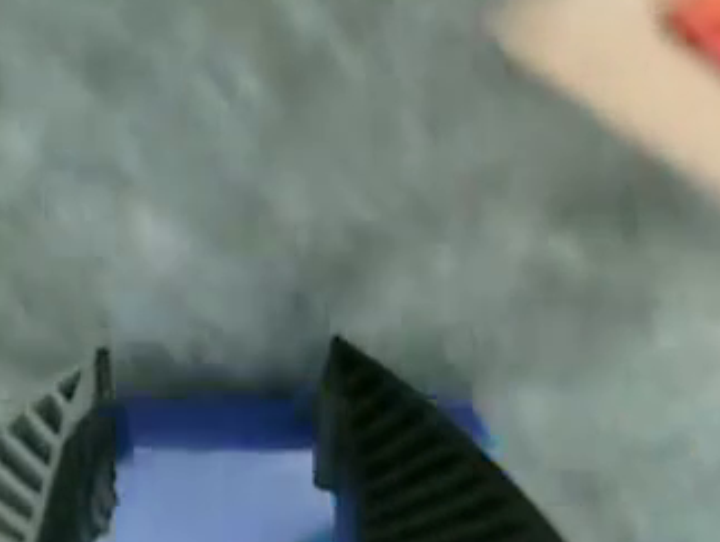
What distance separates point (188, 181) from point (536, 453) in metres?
0.068

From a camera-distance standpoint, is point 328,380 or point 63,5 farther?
point 328,380

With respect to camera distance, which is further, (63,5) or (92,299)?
(92,299)

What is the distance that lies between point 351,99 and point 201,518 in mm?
58

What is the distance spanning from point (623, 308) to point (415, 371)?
0.085 feet

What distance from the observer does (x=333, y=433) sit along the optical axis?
112 millimetres

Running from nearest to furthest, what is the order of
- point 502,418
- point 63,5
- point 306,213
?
point 63,5 → point 306,213 → point 502,418

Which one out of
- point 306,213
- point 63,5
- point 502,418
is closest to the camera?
point 63,5

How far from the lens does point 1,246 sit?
0.344 feet

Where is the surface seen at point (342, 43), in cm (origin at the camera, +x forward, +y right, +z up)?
(9.9, -0.2, 2.2)

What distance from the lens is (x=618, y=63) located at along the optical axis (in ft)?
0.330

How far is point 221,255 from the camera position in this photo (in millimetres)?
112

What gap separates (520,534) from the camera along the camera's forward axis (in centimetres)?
9.7

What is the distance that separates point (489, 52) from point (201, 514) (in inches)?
2.60

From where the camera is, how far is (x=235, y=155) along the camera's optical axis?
0.104 metres

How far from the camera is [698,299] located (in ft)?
0.437

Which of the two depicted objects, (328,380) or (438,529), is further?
(328,380)

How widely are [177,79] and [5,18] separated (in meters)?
0.017

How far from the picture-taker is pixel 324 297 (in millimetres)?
119

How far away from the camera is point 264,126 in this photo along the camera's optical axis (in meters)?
0.103

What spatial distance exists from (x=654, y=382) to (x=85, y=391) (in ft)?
0.246

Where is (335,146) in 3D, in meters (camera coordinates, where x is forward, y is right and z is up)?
(0.106, -0.003, 0.013)

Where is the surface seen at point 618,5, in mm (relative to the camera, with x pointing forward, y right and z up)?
(97, 23, 24)
